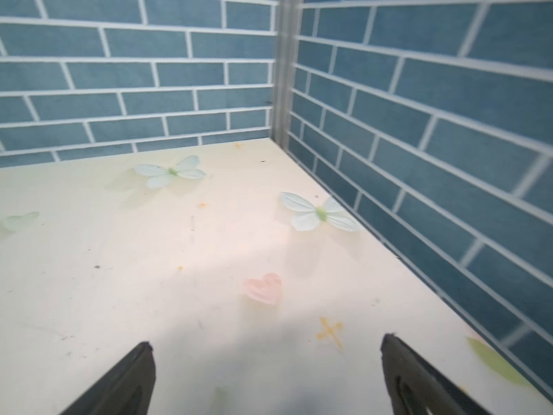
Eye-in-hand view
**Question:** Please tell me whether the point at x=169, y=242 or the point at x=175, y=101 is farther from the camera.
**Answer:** The point at x=175, y=101.

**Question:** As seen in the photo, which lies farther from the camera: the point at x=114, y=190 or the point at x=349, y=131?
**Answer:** The point at x=349, y=131.

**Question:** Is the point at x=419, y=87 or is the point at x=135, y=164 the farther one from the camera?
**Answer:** The point at x=135, y=164.

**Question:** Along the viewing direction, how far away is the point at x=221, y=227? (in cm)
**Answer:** 27.4 cm.

